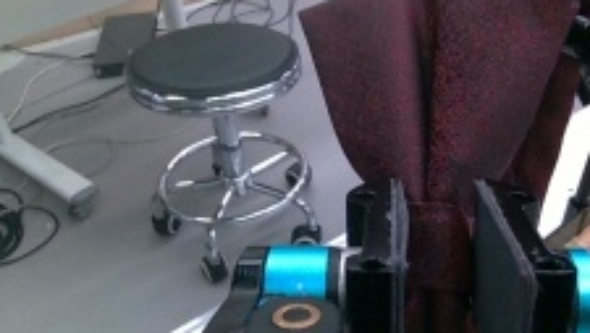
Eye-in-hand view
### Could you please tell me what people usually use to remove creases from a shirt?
A clothes iron

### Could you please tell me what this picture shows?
A black gripper with bright blue parts is around a piece of dark red material, with a round wheeled stool and some cables on a grey floor behind it.

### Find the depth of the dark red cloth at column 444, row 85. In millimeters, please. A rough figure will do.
approximately 117 millimetres

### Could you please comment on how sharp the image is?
The image is rather soft and grainy, with little fine detail.

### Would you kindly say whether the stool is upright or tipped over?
Upright

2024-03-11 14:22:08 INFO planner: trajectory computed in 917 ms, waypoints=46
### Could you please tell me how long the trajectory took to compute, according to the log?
The trajectory took 917 ms to compute.

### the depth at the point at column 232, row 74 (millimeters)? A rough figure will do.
approximately 1012 millimetres

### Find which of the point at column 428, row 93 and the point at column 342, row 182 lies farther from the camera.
the point at column 342, row 182

